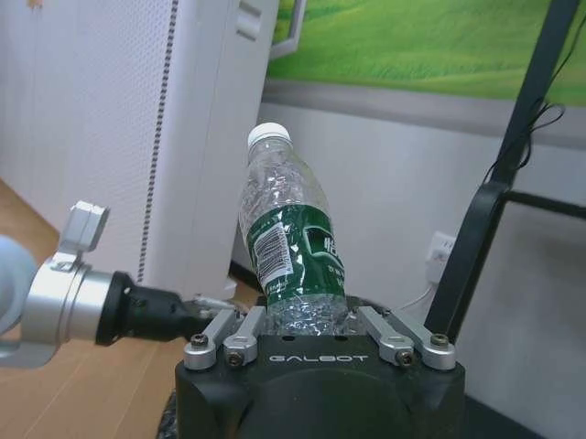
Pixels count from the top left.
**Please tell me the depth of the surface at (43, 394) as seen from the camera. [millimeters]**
715 millimeters

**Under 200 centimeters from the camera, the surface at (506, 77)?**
yep

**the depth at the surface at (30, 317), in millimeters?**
276 millimeters

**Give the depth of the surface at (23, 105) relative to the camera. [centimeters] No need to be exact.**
152 centimeters

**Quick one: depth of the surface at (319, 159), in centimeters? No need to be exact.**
117 centimeters

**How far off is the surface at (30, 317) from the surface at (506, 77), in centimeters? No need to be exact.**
98 centimeters

